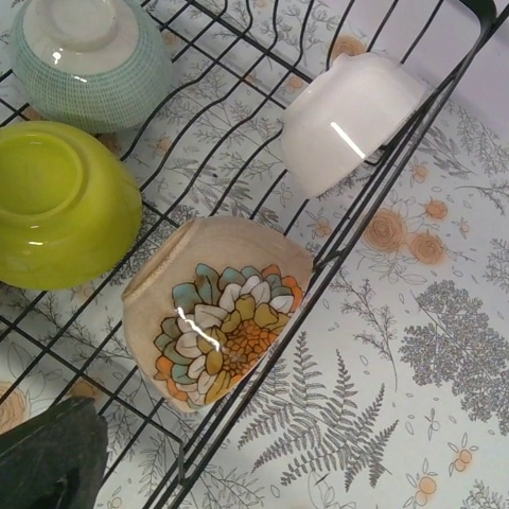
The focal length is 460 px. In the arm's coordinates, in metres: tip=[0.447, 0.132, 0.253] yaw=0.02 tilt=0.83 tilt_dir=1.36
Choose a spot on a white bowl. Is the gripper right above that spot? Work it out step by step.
White bowl: pixel (349, 111)
Spot straight below the gripper: (243, 426)
Offset right in the image ≈ 0.046 m
Offset up in the image ≈ 0.177 m
Image right, in the arm's axes = (cos(yaw), sin(yaw)) = (cos(0.02), sin(0.02)) = (1.000, 0.020)
Image up, in the arm's axes = (-sin(yaw), cos(yaw)) = (-0.020, 1.000)
Move = offset right · image right + offset up · image up = 0.046 · (1.000, 0.020) + 0.177 · (-0.020, 1.000) = (0.042, 0.178) m
Goal = tip + move = (0.447, 0.132) + (0.042, 0.178) = (0.489, 0.310) m
Distance to move = √(0.042² + 0.178²) = 0.183 m
Lined up (within 0.02 m)? 0.183 ≥ 0.02, so no
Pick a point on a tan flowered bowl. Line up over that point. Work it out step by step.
Tan flowered bowl: pixel (215, 291)
Spot straight below the gripper: (243, 426)
Offset right in the image ≈ -0.025 m
Offset up in the image ≈ 0.059 m
Image right, in the arm's axes = (cos(yaw), sin(yaw)) = (cos(0.02), sin(0.02)) = (1.000, 0.020)
Image up, in the arm's axes = (-sin(yaw), cos(yaw)) = (-0.020, 1.000)
Move = offset right · image right + offset up · image up = -0.025 · (1.000, 0.020) + 0.059 · (-0.020, 1.000) = (-0.026, 0.058) m
Goal = tip + move = (0.447, 0.132) + (-0.026, 0.058) = (0.421, 0.190) m
Distance to move = √((-0.026)² + 0.058²) = 0.064 m
Lined up to begin with (within 0.02 m)? 0.064 ≥ 0.02, so no
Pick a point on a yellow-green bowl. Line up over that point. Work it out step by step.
Yellow-green bowl: pixel (47, 200)
Spot straight below the gripper: (243, 426)
Offset right in the image ≈ -0.127 m
Offset up in the image ≈ 0.123 m
Image right, in the arm's axes = (cos(yaw), sin(yaw)) = (cos(0.02), sin(0.02)) = (1.000, 0.020)
Image up, in the arm's axes = (-sin(yaw), cos(yaw)) = (-0.020, 1.000)
Move = offset right · image right + offset up · image up = -0.127 · (1.000, 0.020) + 0.123 · (-0.020, 1.000) = (-0.129, 0.120) m
Goal = tip + move = (0.447, 0.132) + (-0.129, 0.120) = (0.318, 0.252) m
Distance to move = √((-0.129)² + 0.120²) = 0.176 m
Lined up to begin with (within 0.02 m)? 0.176 ≥ 0.02, so no
